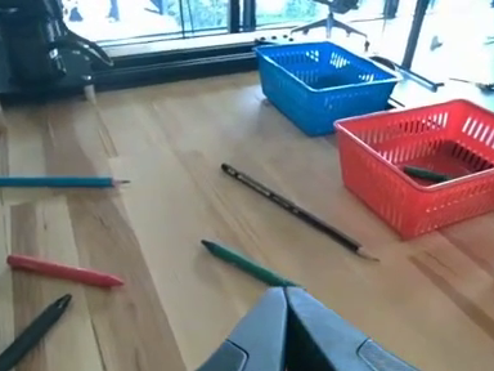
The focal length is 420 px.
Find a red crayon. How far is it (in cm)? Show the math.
Pixel: (66, 269)
Edge pixels: (6, 259), (122, 284)
Apparent span = √((122 − 6)² + (284 − 259)²) = 119 px
Actual span ≈ 8.5 cm
Depth = focal length × actual span ÷ apparent span = 420 × 8.5 ÷ 119 = 30.0 cm
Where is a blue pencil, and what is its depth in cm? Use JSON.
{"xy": [49, 183], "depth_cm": 36.9}
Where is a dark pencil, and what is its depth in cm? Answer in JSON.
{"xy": [290, 208], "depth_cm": 35.1}
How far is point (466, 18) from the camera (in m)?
4.000
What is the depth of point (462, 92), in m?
2.714
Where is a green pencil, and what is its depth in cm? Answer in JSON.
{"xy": [247, 263], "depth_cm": 29.6}
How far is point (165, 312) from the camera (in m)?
0.267
